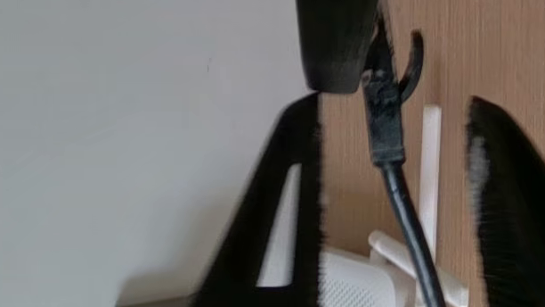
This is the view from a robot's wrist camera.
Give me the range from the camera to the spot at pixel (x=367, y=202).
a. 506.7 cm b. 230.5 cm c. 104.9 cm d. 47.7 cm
d.
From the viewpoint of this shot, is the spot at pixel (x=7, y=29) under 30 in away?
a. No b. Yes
b.
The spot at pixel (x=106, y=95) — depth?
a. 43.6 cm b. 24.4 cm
a.
